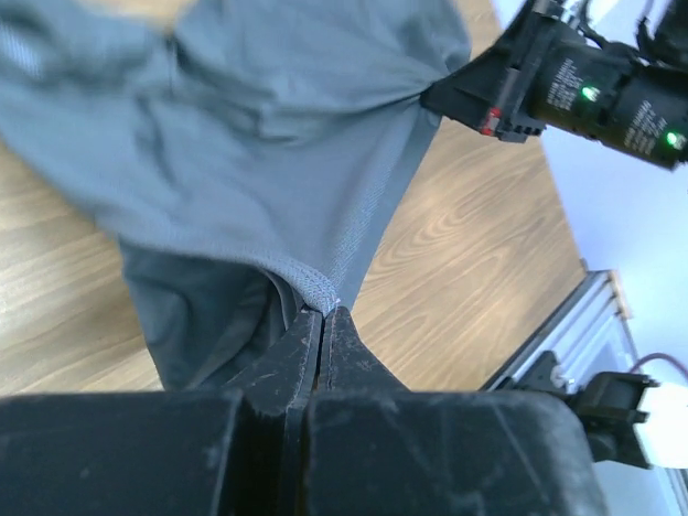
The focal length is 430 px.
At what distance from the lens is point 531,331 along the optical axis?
0.568 meters

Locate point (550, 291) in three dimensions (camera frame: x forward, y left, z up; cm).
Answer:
(60.7, -29.3, -4.8)

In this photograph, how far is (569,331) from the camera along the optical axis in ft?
2.038

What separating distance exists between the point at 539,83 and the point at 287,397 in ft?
1.017

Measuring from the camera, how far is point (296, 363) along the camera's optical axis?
0.299 feet

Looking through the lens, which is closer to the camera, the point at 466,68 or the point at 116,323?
the point at 116,323

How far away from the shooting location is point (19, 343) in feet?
0.839

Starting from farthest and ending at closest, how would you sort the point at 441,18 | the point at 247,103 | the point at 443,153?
the point at 443,153
the point at 441,18
the point at 247,103

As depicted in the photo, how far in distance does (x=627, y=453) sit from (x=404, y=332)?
24.2cm

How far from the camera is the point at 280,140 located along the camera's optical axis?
0.353 meters

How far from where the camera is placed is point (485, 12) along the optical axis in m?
0.596

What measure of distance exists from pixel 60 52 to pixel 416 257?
13.49 inches

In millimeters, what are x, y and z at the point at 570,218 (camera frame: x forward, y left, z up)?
(715, -377, 65)

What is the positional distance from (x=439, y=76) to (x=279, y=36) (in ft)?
0.473

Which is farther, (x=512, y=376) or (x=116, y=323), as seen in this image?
(x=512, y=376)

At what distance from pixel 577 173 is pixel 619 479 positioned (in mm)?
474

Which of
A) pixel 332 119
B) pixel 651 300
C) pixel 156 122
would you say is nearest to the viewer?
pixel 156 122

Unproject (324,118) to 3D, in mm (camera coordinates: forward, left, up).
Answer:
(365, 16, 117)

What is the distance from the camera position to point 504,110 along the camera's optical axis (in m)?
0.314

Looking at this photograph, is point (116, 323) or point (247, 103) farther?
point (247, 103)

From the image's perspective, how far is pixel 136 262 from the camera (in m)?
0.277

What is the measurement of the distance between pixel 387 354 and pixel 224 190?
0.724ft

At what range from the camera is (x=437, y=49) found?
41.0cm
